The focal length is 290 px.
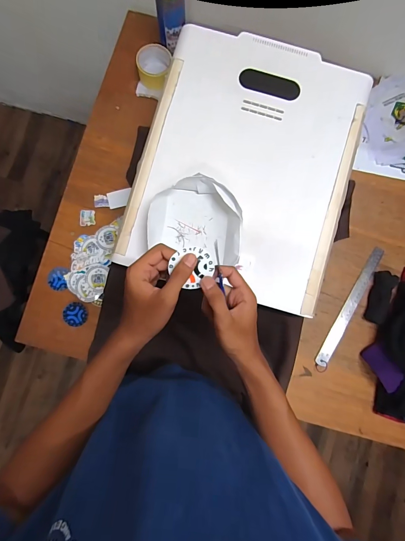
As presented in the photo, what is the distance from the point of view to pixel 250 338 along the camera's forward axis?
1.236 feet

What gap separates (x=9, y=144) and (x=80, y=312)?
1413mm

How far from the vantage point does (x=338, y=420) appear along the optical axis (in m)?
0.698

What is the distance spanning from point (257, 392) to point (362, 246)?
20.23 inches

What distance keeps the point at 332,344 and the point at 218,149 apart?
0.520m

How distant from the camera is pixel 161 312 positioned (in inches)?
13.88

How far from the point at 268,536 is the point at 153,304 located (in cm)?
24.6

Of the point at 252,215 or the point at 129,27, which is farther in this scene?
the point at 129,27

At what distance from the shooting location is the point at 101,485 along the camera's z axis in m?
0.277

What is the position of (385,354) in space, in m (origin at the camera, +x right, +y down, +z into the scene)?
(0.419, 0.192, 0.670)

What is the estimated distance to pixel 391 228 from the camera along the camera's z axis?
739mm

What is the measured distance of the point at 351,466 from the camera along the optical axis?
139.0 cm

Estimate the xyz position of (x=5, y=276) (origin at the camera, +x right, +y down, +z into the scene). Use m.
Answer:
(-0.544, 0.016, 0.808)

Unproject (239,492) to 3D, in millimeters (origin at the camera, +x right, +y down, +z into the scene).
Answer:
(39, 230, 303)

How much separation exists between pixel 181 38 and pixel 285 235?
454 millimetres

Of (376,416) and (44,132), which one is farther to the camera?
(44,132)

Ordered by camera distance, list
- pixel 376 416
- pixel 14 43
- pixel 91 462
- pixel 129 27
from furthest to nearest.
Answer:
pixel 14 43 → pixel 129 27 → pixel 376 416 → pixel 91 462

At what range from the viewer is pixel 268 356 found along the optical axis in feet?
2.148

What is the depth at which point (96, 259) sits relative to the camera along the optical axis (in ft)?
2.301

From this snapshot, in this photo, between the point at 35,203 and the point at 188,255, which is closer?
the point at 188,255

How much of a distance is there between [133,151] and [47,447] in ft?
2.124

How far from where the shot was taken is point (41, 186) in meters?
1.586

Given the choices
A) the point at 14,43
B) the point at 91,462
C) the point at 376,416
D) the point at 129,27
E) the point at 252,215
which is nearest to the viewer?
the point at 91,462
